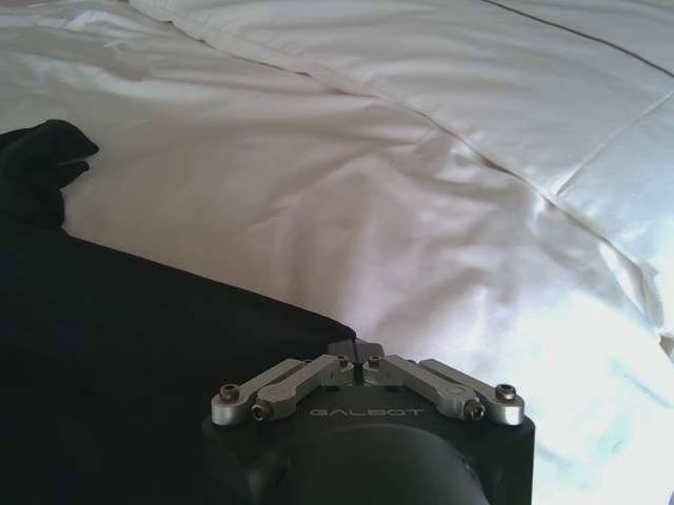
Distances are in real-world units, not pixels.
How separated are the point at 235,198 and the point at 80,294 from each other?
0.156 metres

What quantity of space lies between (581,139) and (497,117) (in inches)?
2.96

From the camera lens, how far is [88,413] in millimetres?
242

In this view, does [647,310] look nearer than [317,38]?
Yes

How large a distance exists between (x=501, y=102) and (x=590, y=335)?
0.231m

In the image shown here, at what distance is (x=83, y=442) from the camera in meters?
0.230

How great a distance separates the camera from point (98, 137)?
52.7 cm

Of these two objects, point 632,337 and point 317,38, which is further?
point 317,38

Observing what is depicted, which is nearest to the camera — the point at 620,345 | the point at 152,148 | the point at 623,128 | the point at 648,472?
the point at 648,472

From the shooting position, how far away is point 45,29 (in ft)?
2.980

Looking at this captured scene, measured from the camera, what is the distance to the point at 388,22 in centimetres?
49.7

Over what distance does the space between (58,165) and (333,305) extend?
1.224 feet

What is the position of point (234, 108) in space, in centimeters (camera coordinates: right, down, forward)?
(-12.8, -19.2, 53.8)

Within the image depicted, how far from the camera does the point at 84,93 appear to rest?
2.078ft

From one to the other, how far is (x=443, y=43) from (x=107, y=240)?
40.0 cm

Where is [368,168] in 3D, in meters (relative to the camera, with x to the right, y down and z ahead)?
(0.032, -0.079, 0.376)

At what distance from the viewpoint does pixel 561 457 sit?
0.259 m

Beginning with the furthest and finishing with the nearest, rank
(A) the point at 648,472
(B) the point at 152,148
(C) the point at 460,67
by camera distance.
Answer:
(B) the point at 152,148
(C) the point at 460,67
(A) the point at 648,472

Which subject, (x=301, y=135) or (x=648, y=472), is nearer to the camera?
(x=648, y=472)

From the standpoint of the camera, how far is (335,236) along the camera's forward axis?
1.091 feet

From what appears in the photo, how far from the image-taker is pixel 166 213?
38.3cm

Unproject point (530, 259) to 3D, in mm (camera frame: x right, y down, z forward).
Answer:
(151, 3, 314)

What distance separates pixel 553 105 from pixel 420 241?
197 millimetres
